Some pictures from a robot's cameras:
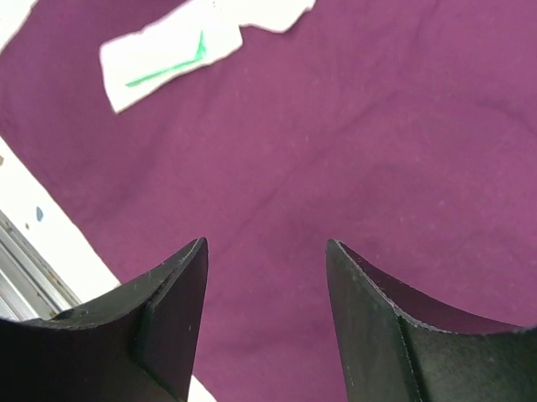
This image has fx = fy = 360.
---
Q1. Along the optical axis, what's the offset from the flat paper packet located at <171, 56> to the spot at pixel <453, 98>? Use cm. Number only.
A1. -6.3

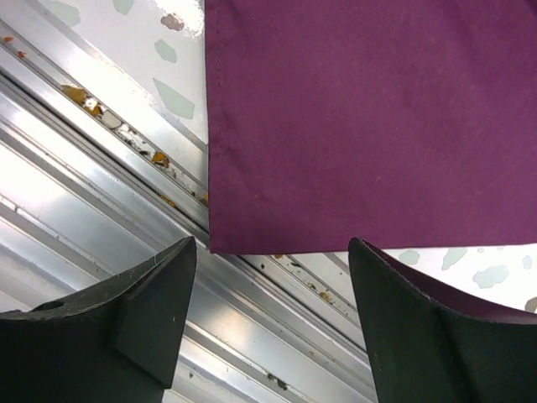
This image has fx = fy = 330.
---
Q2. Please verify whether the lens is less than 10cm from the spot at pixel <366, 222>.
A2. no

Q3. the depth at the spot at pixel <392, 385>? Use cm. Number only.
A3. 9.8

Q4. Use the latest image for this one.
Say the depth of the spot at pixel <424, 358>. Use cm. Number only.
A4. 7.6

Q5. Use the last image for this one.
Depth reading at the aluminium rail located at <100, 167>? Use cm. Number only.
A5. 15.8

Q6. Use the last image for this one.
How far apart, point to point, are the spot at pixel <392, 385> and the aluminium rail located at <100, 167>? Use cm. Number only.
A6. 15.2

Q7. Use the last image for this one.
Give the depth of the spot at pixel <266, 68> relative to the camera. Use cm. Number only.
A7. 16.2

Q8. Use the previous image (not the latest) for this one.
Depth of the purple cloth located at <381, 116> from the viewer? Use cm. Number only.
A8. 24.2

